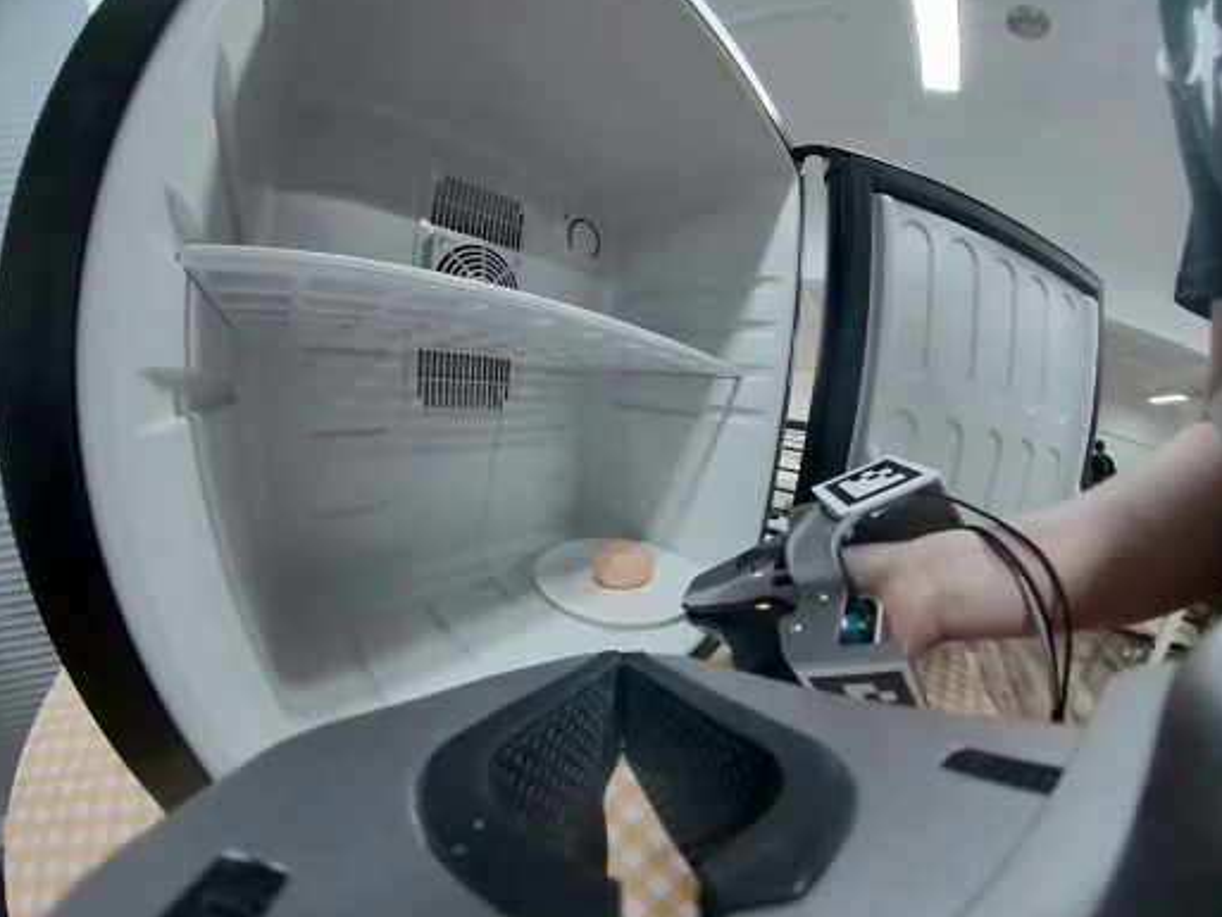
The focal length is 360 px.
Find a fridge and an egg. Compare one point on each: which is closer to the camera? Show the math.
Fridge: at (320, 494), depth ≈ 22.4 cm
Egg: at (625, 565), depth ≈ 31.3 cm
Compare the depths: 22.4 < 31.3
Answer: fridge
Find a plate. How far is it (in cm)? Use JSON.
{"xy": [584, 589], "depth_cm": 30.4}
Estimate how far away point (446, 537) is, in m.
0.312
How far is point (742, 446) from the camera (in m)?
0.323
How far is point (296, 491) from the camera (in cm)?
21.0
